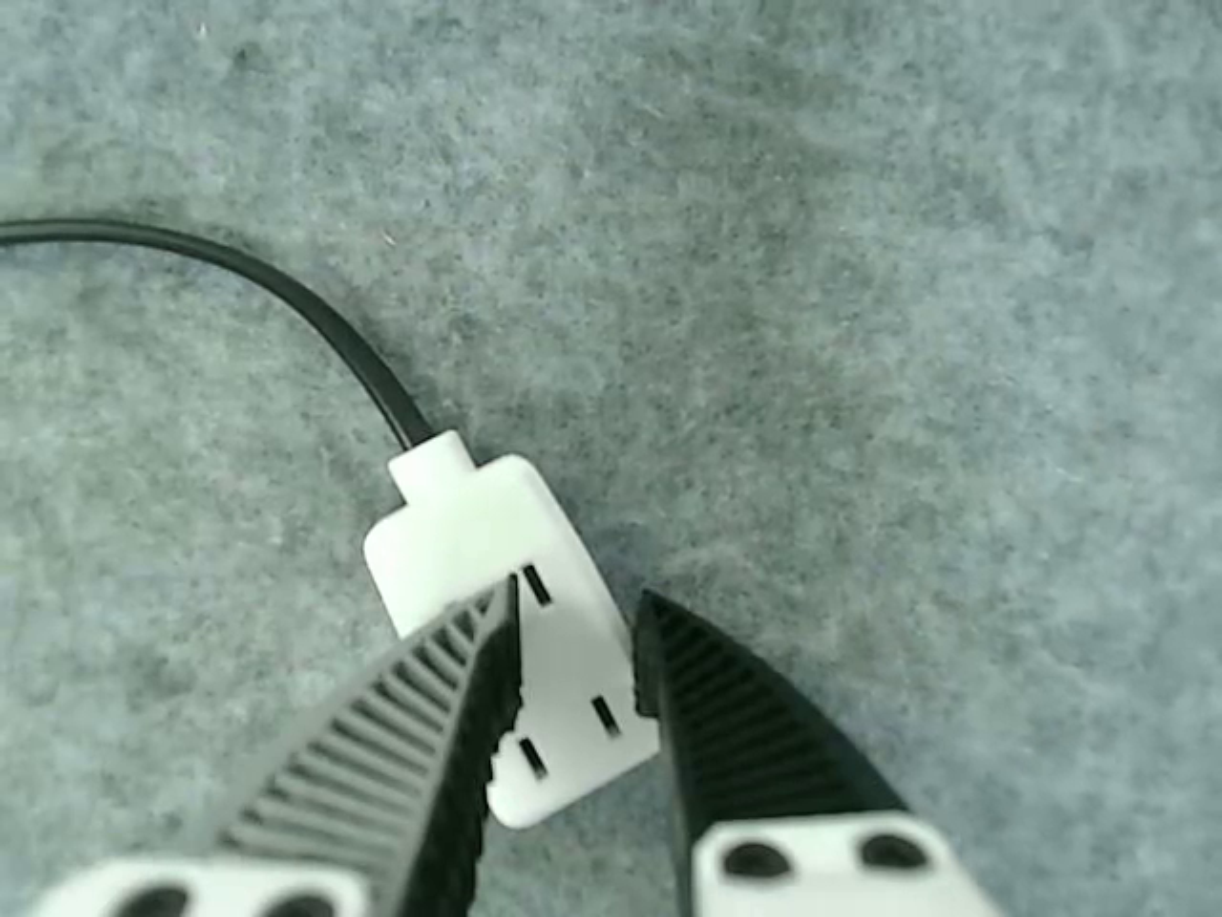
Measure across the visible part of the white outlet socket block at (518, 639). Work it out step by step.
Physical size: about 5.7 cm
Opposite edges: (415, 448), (597, 785)
Size in pixels = sqrt((597 - 415)^2 + (785 - 448)^2) = 383 px
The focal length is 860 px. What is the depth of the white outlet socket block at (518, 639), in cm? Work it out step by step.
Depth = focal length * physical size / size in pixels = 860 * 5.7 / 383 = 12.8 cm
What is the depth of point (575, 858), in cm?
14.5
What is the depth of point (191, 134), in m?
0.131
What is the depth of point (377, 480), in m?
0.137
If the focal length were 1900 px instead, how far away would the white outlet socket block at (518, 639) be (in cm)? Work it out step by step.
Depth = focal length * physical size / size in pixels = 1900 * 5.7 / 383 = 28.3 cm
